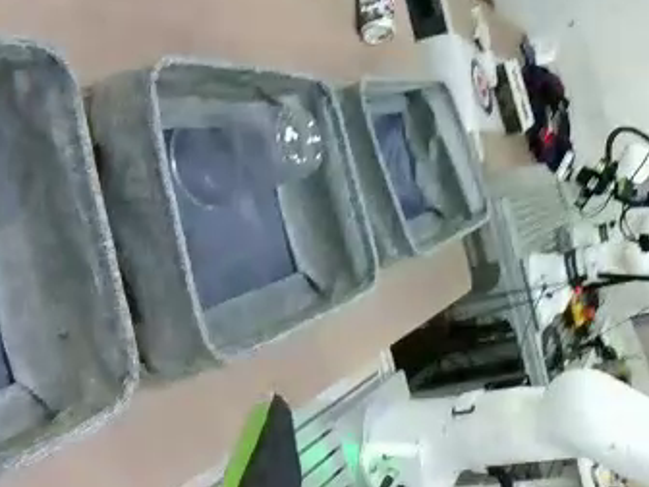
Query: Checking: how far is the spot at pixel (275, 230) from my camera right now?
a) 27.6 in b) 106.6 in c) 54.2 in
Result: a)
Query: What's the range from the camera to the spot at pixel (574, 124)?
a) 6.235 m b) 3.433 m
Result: b)
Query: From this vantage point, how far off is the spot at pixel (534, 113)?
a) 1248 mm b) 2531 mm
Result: b)
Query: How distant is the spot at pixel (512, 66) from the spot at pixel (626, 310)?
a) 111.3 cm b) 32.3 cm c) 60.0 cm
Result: a)
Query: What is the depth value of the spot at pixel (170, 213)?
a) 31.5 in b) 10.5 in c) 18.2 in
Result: c)
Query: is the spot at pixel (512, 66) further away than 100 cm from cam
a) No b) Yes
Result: b)
